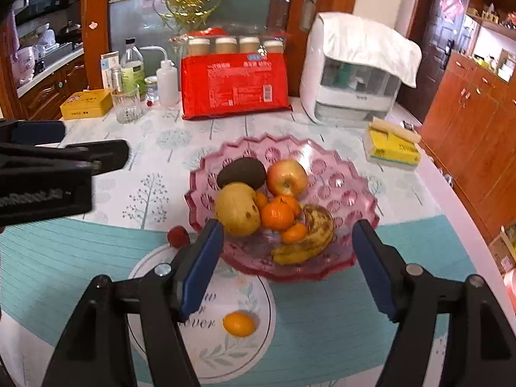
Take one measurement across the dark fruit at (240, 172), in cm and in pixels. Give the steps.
Actual span ~ 7.0 cm
Edge pixels: (219, 172), (265, 174)
Span in the image = sqrt((265 - 219)**2 + (174 - 172)**2) = 46 px
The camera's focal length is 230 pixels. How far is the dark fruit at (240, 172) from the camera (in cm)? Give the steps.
Distance = focal length * actual span / span in the image = 230 * 7.0 / 46 = 35.0 cm
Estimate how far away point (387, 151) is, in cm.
50.4
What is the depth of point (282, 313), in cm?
25.0
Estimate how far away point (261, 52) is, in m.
0.550
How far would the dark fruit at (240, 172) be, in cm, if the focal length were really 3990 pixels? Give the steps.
Distance = focal length * actual span / span in the image = 3990 * 7.0 / 46 = 607.2 cm
